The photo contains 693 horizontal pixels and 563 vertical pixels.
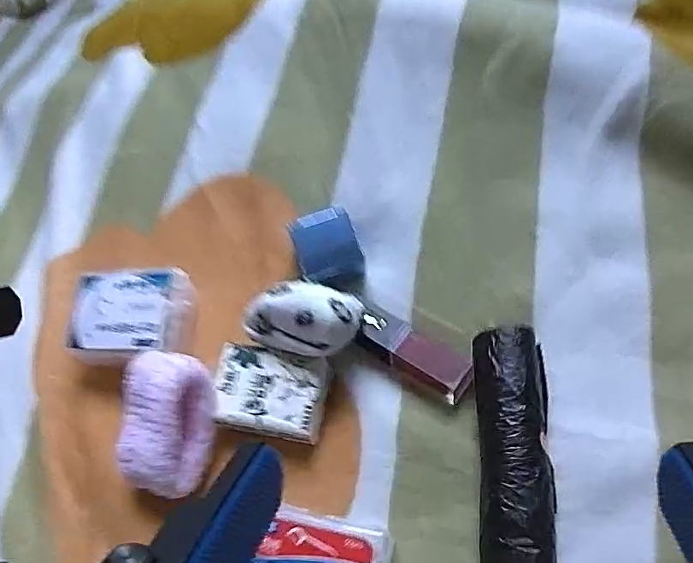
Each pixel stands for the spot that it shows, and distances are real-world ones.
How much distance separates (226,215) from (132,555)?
28.6 centimetres

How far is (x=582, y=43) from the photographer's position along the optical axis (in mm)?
305

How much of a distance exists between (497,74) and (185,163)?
0.23 m

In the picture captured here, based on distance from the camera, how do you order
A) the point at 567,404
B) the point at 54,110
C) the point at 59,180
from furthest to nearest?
1. the point at 54,110
2. the point at 59,180
3. the point at 567,404

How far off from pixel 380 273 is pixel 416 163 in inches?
3.08

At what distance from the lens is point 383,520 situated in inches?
9.25

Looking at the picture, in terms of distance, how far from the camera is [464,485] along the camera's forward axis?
23.4 centimetres

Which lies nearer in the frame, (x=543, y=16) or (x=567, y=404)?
(x=567, y=404)

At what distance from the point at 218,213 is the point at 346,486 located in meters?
0.20

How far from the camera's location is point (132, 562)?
0.07m

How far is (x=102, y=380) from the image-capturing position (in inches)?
12.17

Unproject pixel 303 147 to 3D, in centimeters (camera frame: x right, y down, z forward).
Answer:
(-3.2, -9.2, 35.4)

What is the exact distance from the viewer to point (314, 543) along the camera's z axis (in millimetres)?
212

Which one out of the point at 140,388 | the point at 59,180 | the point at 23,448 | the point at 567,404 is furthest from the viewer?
the point at 59,180

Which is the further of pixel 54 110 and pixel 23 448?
pixel 54 110

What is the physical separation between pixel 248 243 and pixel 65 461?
0.621 ft

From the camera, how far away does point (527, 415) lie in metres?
0.22

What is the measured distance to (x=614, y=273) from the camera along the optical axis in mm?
261

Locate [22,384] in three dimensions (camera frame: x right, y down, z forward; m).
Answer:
(-0.243, 0.069, 0.327)

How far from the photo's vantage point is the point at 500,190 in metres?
0.30

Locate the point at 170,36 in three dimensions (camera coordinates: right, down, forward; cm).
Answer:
(-18.3, -23.6, 45.6)

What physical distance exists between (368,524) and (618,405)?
13.9cm

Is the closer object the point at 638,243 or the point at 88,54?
the point at 638,243
